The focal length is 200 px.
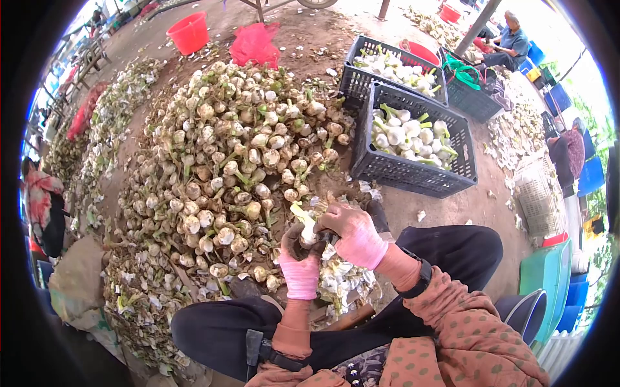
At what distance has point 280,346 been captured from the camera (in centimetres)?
24.5

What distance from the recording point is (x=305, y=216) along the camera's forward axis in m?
0.39

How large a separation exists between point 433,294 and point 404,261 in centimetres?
7.9

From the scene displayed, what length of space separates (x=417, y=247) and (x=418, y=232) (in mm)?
58

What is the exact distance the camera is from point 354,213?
312 millimetres

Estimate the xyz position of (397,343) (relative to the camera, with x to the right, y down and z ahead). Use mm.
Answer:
(119, 237, 223)

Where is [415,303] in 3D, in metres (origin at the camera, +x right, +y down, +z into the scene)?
(0.155, 0.185, 0.261)

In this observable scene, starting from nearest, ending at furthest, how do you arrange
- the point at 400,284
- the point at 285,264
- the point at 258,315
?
the point at 400,284, the point at 285,264, the point at 258,315

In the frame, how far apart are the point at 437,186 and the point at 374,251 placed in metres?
0.53

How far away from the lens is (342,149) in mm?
776

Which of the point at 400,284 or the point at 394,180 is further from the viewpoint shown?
the point at 394,180

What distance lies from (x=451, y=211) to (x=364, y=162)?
0.51 meters

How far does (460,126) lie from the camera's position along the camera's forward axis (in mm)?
660

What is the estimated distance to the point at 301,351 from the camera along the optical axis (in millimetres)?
246

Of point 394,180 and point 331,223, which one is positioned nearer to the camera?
point 331,223

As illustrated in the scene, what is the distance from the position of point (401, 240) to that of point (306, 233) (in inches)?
13.61

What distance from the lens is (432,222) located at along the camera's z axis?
0.72m

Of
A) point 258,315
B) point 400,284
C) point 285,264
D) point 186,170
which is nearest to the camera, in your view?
point 400,284

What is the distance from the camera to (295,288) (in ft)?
1.01

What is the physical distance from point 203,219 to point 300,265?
42.7 cm

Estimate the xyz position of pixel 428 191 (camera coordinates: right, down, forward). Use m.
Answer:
(0.433, 0.002, 0.721)

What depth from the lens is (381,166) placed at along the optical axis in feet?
2.03

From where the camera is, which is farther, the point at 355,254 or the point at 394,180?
the point at 394,180
